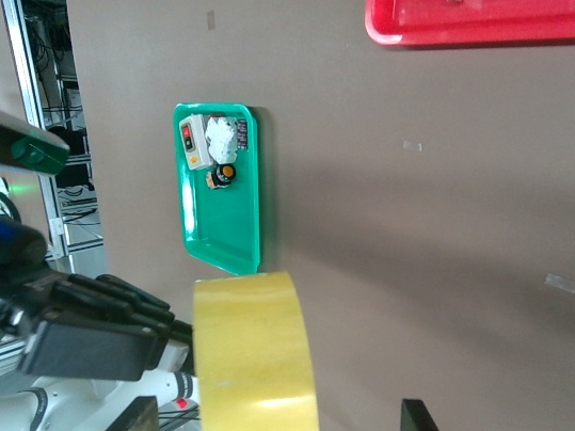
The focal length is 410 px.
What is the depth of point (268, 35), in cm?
67.2
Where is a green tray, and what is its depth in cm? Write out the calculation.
Location: (219, 219)
Edge pixels: (213, 104), (224, 269)
Span in pixels = √((224 - 213)² + (269 - 104)²) = 165 px
Actual span ≈ 33.3 cm
Distance from the camera = focal length · actual span / span in pixels = 410 · 33.3 / 165 = 82.7 cm
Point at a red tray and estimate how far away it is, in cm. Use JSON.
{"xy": [395, 21], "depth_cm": 50.2}
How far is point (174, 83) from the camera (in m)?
0.893
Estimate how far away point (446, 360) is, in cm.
59.2
